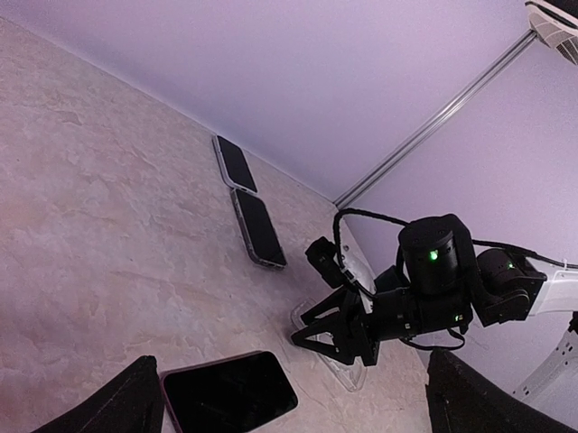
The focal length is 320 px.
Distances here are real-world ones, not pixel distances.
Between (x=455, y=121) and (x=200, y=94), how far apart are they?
758 mm

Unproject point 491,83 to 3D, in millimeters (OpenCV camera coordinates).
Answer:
(651, -432, 825)

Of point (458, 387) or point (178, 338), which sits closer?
point (458, 387)

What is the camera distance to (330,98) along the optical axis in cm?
73.9

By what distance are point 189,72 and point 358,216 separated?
0.677 meters

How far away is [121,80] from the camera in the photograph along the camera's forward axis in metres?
0.487

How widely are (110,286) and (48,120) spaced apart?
0.739ft

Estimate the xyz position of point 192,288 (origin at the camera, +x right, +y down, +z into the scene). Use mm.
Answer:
(-104, 76, 324)

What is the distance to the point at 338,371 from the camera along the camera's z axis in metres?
0.411

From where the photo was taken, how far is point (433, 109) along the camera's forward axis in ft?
2.903

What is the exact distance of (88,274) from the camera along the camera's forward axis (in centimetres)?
23.4

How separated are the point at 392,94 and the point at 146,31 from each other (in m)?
0.625

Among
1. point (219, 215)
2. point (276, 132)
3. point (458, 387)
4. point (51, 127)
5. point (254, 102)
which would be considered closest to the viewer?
point (458, 387)

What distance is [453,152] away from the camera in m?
0.861

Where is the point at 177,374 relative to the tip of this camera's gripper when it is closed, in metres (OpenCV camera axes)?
(-0.095, 0.081, 0.138)

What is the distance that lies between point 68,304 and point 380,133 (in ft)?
2.866

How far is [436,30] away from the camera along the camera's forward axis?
26.25 inches

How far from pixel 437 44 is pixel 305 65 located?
386 mm

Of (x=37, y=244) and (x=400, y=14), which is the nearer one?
(x=37, y=244)

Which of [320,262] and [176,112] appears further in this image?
[176,112]

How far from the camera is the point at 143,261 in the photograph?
29.4 centimetres

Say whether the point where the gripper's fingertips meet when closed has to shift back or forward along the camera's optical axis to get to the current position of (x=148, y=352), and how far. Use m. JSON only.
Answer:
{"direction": "forward", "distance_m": 0.138}

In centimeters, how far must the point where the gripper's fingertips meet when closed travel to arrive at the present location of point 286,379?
26.0

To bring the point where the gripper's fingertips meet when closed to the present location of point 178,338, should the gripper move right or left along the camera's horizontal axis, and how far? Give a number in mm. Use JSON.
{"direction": "left", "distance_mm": 103}

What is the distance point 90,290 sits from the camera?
0.744ft

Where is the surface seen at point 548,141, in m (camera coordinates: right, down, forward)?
(0.722, -0.212, 0.668)

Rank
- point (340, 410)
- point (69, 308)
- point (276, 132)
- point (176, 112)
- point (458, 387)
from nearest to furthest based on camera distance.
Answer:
point (458, 387), point (69, 308), point (340, 410), point (176, 112), point (276, 132)
